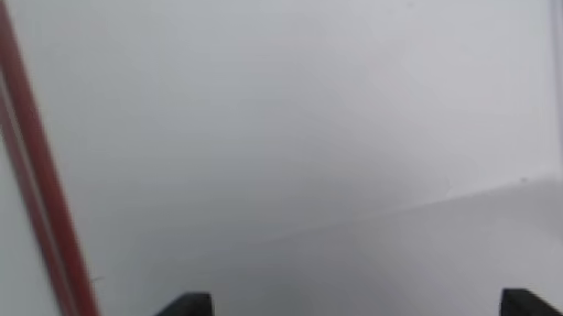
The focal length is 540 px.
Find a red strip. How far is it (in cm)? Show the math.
Location: (50, 218)
Opposite edges: (19, 187), (57, 175)
Apparent span = √((57 − 19)² + (187 − 175)²) = 40 px
Real span ≈ 1.2 cm
Distance from the camera = focal length × real span / apparent span = 540 × 1.2 / 40 = 16.2 cm
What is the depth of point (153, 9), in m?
0.153
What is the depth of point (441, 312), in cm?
18.1
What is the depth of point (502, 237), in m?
0.177
